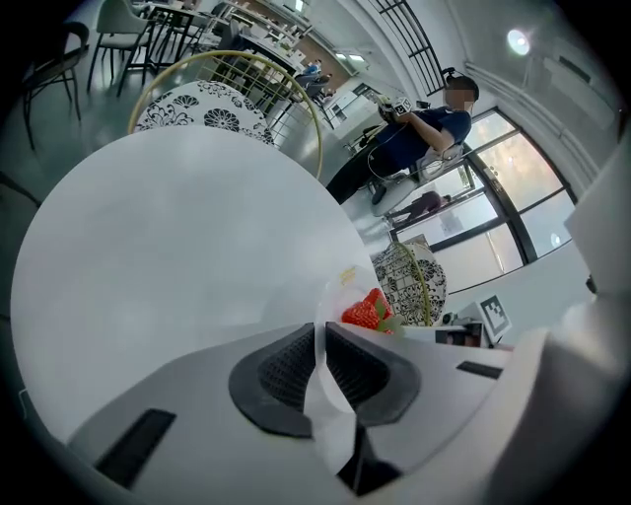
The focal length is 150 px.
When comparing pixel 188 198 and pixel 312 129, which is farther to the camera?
pixel 312 129

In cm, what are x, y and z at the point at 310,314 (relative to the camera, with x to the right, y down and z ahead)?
(-0.8, 7.3, 16.5)

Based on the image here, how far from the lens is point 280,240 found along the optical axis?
0.174 m

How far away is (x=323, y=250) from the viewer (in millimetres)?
228

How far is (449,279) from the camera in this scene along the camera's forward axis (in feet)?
7.989

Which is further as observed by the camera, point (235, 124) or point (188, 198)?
point (235, 124)

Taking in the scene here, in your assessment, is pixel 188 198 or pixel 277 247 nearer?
pixel 188 198

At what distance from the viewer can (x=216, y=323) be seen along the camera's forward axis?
9.7 centimetres

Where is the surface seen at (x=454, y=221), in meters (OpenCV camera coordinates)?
(2.904, -0.643, 2.486)

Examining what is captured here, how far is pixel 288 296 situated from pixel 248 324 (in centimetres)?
5.1

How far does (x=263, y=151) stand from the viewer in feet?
0.676

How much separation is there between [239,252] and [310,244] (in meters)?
0.101

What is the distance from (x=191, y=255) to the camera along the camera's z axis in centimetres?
10.0

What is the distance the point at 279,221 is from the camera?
0.602 ft

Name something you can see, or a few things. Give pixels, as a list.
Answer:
- plate [328,404]

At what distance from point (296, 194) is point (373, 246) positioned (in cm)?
241.1

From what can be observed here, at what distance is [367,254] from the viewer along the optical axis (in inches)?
13.31

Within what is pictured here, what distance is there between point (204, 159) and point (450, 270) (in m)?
3.703
